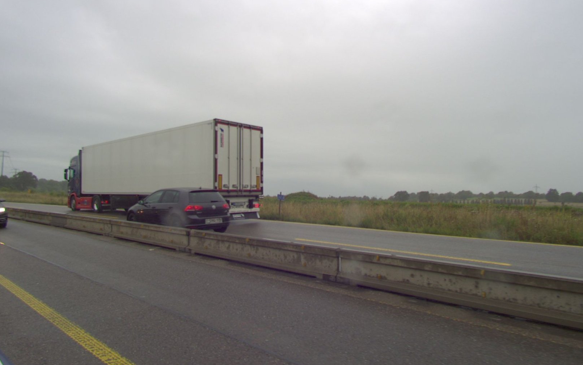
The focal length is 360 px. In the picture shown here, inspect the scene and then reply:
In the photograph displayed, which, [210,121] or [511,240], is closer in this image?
[511,240]

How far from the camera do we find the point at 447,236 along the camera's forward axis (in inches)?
424

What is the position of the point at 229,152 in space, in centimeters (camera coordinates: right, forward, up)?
(-227, 1313, 108)

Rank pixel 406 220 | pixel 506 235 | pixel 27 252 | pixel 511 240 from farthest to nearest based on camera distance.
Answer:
pixel 406 220 → pixel 506 235 → pixel 511 240 → pixel 27 252

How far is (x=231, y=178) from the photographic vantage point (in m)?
13.1

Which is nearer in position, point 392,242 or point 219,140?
point 392,242

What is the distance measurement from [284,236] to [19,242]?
290 inches

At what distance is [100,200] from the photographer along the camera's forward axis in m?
20.7

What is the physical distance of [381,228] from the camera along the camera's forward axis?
45.7ft

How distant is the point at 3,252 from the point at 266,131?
8653 millimetres

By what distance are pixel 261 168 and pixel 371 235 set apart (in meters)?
4.75

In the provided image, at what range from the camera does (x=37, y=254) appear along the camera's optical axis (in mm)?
8116

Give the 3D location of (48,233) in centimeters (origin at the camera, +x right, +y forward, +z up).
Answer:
(-815, 1195, -165)

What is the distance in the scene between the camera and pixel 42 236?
36.8ft

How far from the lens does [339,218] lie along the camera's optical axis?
641 inches

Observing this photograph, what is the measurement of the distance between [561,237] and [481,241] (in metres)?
2.51

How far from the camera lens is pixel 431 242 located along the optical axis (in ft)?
31.4

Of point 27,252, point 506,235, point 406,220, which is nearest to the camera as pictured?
point 27,252

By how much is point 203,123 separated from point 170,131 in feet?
8.30

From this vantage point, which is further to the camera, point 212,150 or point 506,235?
point 212,150

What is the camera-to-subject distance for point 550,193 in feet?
6.27

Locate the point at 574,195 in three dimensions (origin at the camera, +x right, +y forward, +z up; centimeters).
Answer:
(138, 179, -6)

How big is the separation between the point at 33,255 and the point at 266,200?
7.06 m
